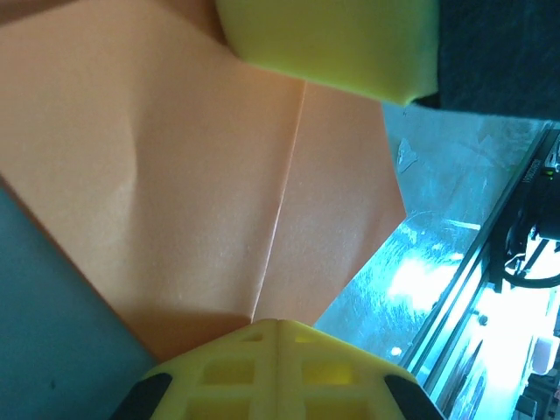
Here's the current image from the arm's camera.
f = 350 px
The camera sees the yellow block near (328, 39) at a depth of 0.053 m.
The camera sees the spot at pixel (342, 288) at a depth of 0.120 m.
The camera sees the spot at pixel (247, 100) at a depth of 0.076 m.
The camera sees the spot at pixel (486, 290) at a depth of 0.277 m.
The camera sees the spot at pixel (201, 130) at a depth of 0.070 m.
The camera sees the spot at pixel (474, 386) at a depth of 0.266 m.
